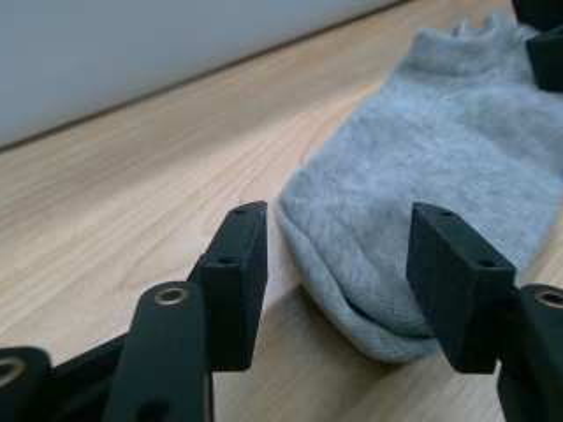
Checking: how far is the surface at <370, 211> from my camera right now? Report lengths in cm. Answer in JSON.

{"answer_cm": 10.7}

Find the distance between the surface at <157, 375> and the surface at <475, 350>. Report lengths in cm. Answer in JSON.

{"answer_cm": 5.7}

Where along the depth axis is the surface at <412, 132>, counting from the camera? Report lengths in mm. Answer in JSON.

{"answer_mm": 135}

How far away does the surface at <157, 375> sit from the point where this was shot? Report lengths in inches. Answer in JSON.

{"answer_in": 2.1}

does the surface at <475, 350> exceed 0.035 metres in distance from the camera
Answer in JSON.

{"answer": true}

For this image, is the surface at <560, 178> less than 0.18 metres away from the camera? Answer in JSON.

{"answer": true}

